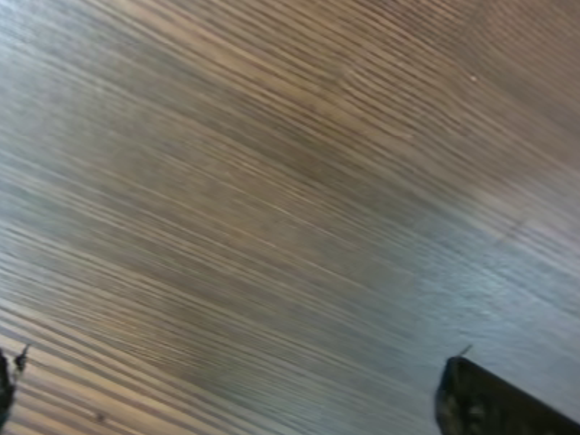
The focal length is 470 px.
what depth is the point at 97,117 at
Approximately 16.9 cm.
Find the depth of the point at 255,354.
Approximately 20.8 cm.
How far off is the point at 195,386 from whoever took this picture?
Approximately 20.7 cm.
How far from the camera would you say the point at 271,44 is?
Approximately 17.6 cm.
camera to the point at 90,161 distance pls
Approximately 17.3 cm.
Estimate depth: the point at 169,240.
Approximately 18.7 cm.
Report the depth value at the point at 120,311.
Approximately 19.1 cm.
